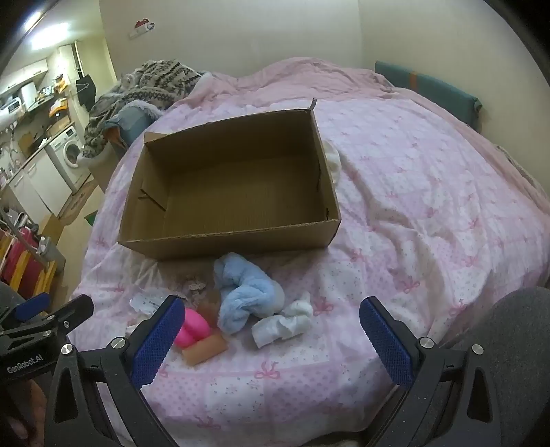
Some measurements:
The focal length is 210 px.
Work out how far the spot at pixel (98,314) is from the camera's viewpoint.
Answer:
about 25.0 centimetres
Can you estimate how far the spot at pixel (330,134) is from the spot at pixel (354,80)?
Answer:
about 90.4 centimetres
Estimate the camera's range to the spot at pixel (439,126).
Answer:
about 54.7 centimetres
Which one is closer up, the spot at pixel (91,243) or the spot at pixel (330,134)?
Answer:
the spot at pixel (91,243)
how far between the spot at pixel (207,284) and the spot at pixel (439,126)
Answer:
about 93.5 centimetres
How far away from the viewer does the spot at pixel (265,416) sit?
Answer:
about 15.2 centimetres
